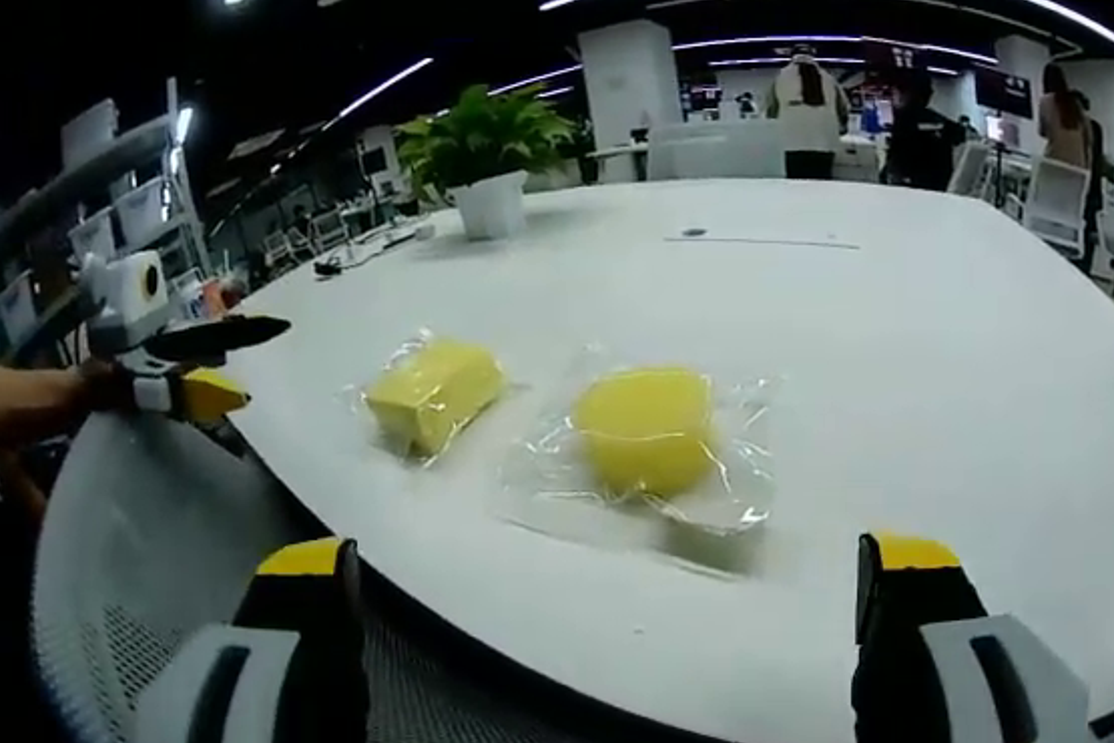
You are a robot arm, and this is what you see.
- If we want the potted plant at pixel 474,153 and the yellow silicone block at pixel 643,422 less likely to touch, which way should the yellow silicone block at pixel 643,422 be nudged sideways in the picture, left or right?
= right
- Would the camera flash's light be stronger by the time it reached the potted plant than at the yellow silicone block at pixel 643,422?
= no
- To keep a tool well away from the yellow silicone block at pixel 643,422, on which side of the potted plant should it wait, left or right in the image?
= left
